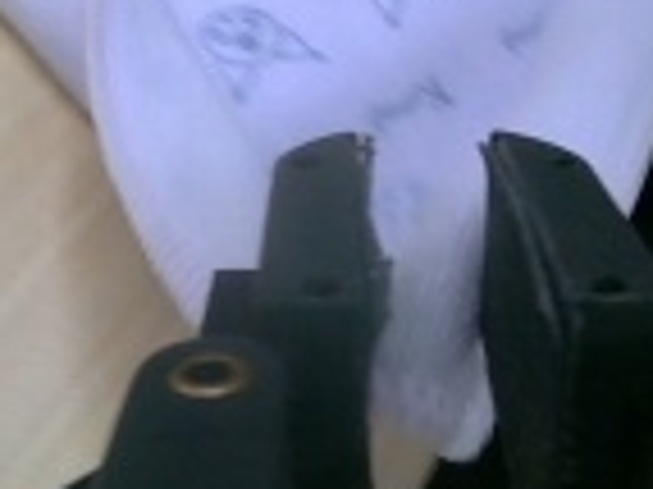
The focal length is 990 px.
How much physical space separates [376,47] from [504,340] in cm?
16.7

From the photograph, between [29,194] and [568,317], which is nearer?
[568,317]

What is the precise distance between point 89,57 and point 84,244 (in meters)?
0.038

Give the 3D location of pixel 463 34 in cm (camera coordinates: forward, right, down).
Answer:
(26.3, 3.7, -5.7)

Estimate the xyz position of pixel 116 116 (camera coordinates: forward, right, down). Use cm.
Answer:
(18.5, -3.9, -2.4)

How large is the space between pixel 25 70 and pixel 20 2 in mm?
15

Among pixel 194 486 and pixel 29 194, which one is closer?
pixel 194 486

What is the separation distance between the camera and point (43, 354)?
0.187 m

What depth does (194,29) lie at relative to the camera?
0.234 metres

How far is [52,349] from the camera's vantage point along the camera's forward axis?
18.8 cm

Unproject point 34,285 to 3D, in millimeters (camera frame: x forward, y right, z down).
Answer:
(193, -56, 8)

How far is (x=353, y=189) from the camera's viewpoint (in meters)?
0.100

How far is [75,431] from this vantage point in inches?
7.15

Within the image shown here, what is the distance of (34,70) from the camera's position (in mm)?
218

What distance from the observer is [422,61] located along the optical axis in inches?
9.95

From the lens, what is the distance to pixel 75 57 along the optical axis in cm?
21.1

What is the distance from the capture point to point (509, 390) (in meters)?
0.093

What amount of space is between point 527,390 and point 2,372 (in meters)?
0.123

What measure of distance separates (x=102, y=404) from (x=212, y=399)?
122 mm
